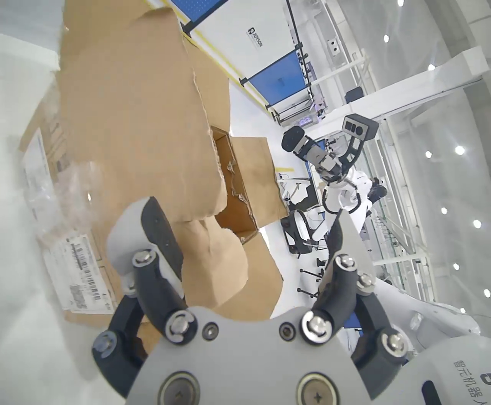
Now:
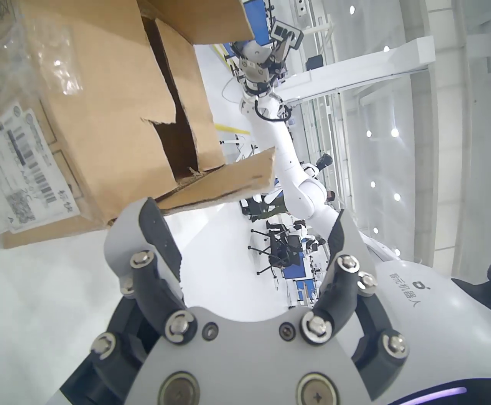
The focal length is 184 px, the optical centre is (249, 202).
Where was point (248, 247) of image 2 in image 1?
[298, 289]
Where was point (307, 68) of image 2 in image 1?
[347, 101]
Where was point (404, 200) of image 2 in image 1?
[485, 226]
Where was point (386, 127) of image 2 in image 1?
[448, 146]
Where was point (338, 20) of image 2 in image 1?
[373, 52]
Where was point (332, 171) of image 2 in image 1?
[390, 199]
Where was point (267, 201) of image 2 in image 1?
[315, 238]
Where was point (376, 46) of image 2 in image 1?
[419, 66]
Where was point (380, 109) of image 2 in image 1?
[437, 128]
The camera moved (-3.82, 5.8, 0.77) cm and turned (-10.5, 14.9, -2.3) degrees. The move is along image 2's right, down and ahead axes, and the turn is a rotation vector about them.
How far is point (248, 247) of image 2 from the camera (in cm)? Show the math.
Same point in image 1: (298, 289)
Lens distortion: small
Corrected for the turn = (298, 289) rotated by (10.5, -14.9, 2.3) degrees = (245, 249)
Shift in x = 245 - 248 = -3 px, too small to triangulate
Depth: about 299.5 cm
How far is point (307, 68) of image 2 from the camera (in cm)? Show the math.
Same point in image 1: (347, 101)
Lens distortion: too large to triangulate
Depth: about 545.8 cm
